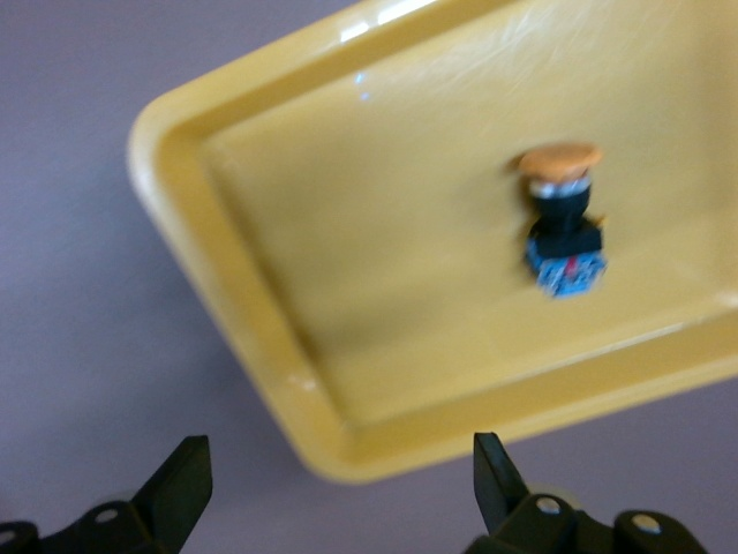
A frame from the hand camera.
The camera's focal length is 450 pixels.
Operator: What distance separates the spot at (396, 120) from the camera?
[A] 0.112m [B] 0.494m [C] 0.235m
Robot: C
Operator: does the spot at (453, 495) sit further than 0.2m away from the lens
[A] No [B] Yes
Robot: B
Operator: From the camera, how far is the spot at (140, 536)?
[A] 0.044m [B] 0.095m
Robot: B
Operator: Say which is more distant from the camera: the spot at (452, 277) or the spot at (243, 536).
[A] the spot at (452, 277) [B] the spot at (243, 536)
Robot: B
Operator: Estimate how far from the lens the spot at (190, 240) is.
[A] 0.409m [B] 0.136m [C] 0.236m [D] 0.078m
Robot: C
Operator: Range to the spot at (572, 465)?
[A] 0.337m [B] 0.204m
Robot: A
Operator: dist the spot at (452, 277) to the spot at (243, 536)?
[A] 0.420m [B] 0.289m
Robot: B
